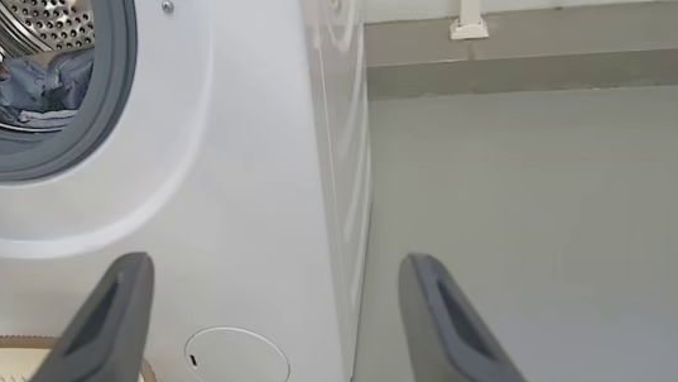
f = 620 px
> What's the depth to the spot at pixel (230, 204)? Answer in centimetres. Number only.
47.0
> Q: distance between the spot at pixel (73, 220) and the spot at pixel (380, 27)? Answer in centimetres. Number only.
85.0
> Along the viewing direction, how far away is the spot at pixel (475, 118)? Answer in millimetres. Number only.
1084
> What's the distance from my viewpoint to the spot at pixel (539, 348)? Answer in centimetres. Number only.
66.5
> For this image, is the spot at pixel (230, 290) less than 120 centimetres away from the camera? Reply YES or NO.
YES
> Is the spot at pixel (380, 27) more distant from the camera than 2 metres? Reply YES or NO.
NO
